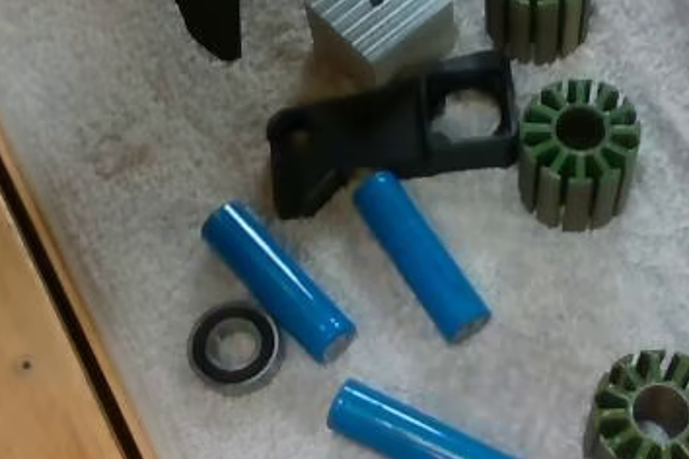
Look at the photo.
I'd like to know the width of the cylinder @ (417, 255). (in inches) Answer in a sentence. The true width of the cylinder @ (417, 255) is 0.7in.
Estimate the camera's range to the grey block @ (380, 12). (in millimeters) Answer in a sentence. From the viewpoint of this photo, the grey block @ (380, 12) is 422mm away.
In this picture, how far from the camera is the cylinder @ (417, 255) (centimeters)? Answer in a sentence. Along the camera's viewing axis, the cylinder @ (417, 255) is 39.5cm out.
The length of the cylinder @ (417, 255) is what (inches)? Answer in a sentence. The estimate for the length of the cylinder @ (417, 255) is 2.6in.
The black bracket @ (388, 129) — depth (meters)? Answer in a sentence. In this image, the depth of the black bracket @ (388, 129) is roughly 0.415m.
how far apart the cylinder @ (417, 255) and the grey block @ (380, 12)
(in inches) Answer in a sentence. A straight line from the cylinder @ (417, 255) to the grey block @ (380, 12) would be 3.6in long.
